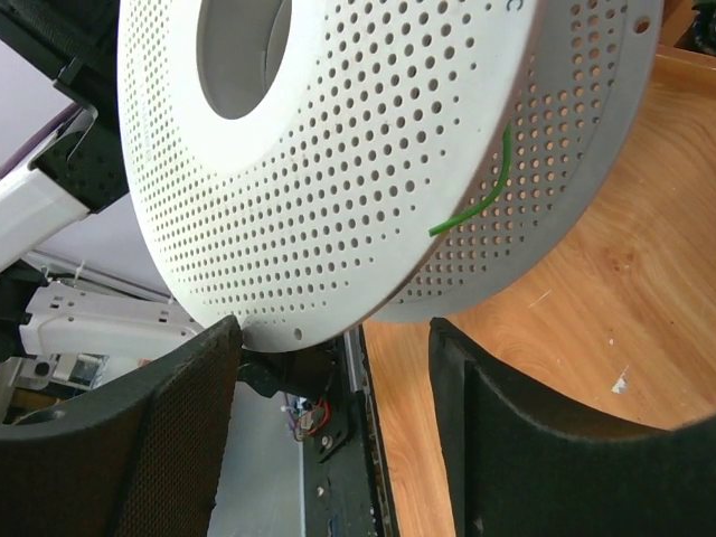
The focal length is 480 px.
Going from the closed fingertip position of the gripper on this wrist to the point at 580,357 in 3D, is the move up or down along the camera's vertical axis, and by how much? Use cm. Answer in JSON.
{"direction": "down", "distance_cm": 4.1}

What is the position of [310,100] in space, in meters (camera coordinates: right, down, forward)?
(-0.012, -0.042, 0.118)

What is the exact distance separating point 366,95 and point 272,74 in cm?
7.3

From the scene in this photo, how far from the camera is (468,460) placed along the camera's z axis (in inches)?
3.79

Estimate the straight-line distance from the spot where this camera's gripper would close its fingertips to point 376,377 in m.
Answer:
0.392

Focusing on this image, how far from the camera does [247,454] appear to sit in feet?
2.465

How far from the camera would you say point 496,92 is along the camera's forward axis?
3.29 inches

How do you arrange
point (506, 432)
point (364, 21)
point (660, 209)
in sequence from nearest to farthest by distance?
1. point (506, 432)
2. point (364, 21)
3. point (660, 209)

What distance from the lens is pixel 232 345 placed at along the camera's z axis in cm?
13.0

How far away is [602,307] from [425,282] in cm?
20.2

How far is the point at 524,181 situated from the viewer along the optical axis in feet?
0.485

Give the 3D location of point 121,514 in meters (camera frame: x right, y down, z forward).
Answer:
(-0.035, 0.036, 0.070)

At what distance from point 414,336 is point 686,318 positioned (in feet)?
0.850

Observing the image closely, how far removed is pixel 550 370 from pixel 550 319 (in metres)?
0.039

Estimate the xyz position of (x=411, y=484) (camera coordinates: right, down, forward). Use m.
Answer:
(0.046, 0.186, 0.414)

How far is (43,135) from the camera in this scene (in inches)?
14.97

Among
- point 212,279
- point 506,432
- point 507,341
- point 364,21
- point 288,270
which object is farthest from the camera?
point 507,341

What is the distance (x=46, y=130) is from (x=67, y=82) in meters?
0.093

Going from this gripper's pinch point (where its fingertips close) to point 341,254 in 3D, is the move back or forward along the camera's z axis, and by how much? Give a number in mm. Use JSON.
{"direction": "back", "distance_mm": 35}

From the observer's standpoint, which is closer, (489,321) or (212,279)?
(212,279)

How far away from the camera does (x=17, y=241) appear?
1.292 ft

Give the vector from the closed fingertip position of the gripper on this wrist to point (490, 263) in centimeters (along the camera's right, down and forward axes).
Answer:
(5.0, -2.0, 0.7)

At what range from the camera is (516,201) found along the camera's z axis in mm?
148

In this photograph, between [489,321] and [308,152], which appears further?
[489,321]

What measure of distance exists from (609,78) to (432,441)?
347 mm

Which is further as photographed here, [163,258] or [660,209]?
[660,209]

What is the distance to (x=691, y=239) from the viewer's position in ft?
0.938
